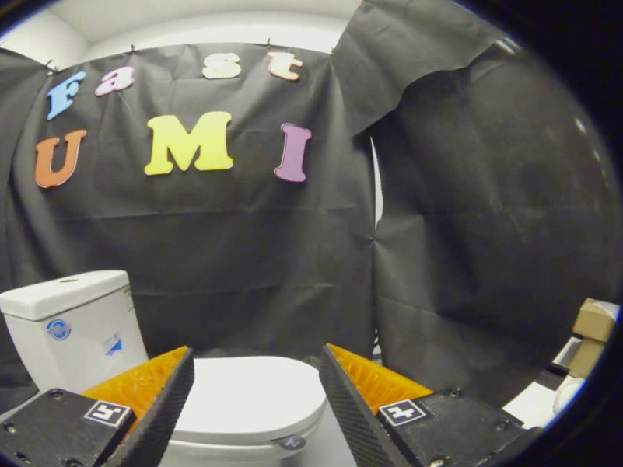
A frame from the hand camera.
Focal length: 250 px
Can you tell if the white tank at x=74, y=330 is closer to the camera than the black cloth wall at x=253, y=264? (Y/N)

Y.

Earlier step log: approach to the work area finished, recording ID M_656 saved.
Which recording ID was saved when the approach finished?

M_656

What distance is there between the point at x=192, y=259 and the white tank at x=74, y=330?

752 millimetres.

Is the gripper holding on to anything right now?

No, its fingers are open and nothing is between them that it appears to be gripping.

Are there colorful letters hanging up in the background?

Yes, there are.

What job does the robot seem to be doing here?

It seems to be doing something with the toilet, perhaps moving its lid, though the exact task isn't clear.

